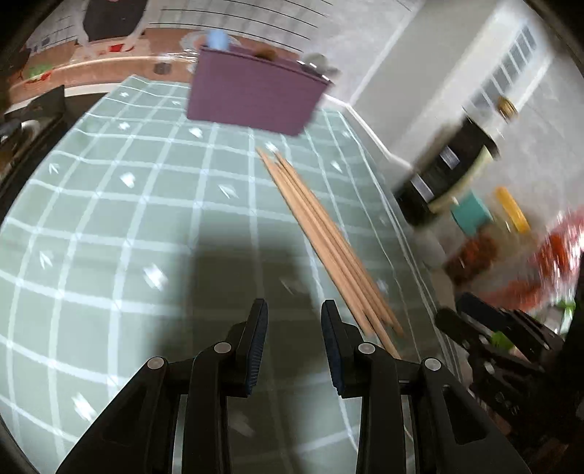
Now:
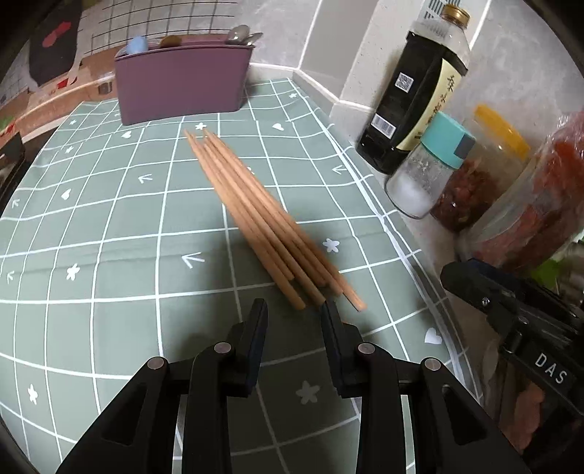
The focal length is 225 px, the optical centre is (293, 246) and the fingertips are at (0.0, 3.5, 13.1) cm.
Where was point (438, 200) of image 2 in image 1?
[451, 258]
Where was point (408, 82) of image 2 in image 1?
[454, 160]
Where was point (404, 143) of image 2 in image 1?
[436, 207]
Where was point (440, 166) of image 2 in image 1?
[459, 231]
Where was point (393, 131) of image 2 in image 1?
[429, 195]
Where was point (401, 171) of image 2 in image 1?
[428, 229]
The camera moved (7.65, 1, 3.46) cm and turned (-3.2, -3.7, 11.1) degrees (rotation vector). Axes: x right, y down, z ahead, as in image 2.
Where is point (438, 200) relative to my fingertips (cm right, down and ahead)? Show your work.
Same point in image 1: (451, 258)
Lens distortion: too large to triangulate
Estimated depth: about 23.3 cm
Right of the camera: about 18.1 cm
Down from the camera: about -5.7 cm
Offset = (right, down, depth) - fingertips = (18.1, -5.7, 23.3) - (0.0, 3.5, 13.1) = (18.1, -9.2, 10.2) cm
Would the fingertips close on that exact spot? no
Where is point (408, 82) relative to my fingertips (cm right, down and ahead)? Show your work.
Same point in image 1: (454, 160)
Lens distortion: too large to triangulate
Estimated depth: about 17.6 cm
Right of the camera: about 13.0 cm
Down from the camera: about -18.4 cm
Offset = (right, down, depth) - fingertips = (13.0, -18.4, 17.6) - (0.0, 3.5, 13.1) = (13.0, -21.9, 4.5) cm
Would the fingertips close on that exact spot? no
